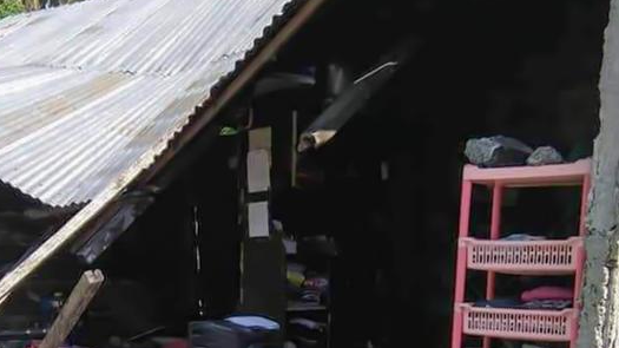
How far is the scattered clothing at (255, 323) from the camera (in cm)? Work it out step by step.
Edges: (224, 320), (279, 324)
True size ≈ 40.4 cm
Size in the image = √((279 − 224)² + (324 − 320)²) = 55 px
Focal length ≈ 810 px
Distance = focal length × true size / size in the image = 810 × 40.4 / 55 = 595.0 cm
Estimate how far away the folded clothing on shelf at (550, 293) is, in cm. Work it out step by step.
Edges: (520, 294), (573, 292)
True size ≈ 26.5 cm
Size in the image = √((573 − 520)² + (294 − 292)²) = 53 px
Distance = focal length × true size / size in the image = 810 × 26.5 / 53 = 405.0 cm
